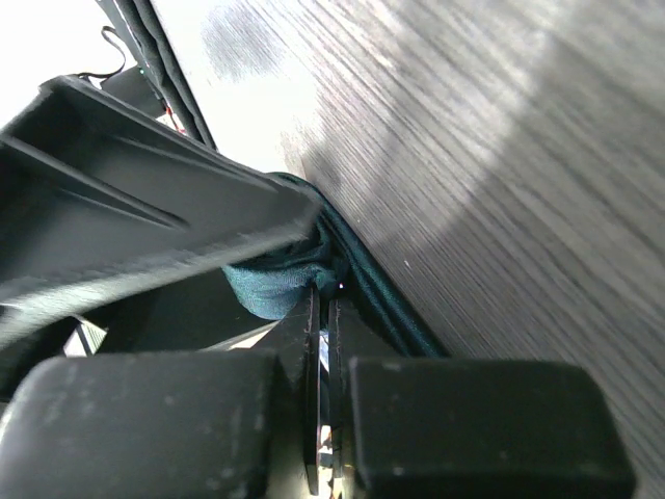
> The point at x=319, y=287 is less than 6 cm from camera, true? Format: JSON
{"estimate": false}
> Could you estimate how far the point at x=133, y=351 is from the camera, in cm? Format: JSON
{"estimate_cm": 16.2}
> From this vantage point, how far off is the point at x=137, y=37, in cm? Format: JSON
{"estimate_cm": 27.2}
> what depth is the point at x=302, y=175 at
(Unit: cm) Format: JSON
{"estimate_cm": 14.7}
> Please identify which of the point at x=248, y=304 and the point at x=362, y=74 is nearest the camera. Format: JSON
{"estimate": "point at x=362, y=74"}
